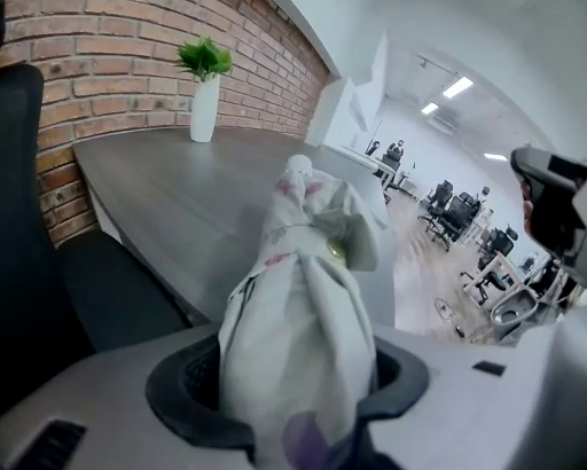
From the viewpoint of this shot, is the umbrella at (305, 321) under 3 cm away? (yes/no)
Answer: no
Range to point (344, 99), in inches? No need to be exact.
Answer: Looks like 60 in.
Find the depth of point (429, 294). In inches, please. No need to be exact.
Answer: 65 in from the camera.
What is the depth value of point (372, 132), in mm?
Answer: Its depth is about 4698 mm.
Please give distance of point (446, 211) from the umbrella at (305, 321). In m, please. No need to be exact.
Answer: My estimate is 4.67 m.
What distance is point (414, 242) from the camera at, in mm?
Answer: 2621 mm.
